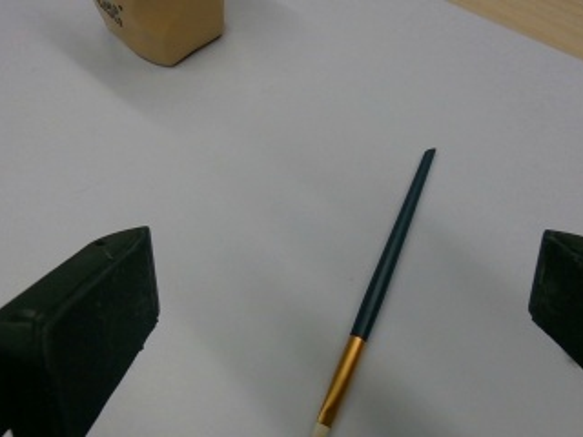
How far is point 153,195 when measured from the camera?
0.207 metres

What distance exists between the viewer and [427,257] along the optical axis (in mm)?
181

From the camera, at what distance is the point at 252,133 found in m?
0.222

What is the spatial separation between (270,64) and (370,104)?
0.227ft

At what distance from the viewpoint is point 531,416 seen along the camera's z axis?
0.486 feet

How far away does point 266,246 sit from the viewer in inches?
7.46

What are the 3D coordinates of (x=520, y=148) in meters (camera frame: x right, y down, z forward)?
(0.123, -0.038, 0.207)

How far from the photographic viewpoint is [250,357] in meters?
0.166

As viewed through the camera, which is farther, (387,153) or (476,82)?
(476,82)

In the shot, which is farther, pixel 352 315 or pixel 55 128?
pixel 55 128

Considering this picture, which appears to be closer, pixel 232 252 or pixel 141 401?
pixel 141 401

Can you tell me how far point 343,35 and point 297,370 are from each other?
0.684ft

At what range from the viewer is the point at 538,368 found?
156 millimetres

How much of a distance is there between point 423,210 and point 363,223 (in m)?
0.031

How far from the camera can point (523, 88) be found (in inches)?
8.93

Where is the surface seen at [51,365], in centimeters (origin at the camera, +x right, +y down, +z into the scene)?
(-3.4, 2.1, 5.7)

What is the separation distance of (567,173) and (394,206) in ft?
0.305

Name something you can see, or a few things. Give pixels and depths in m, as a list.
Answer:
- paintbrush (385, 277): 0.176 m
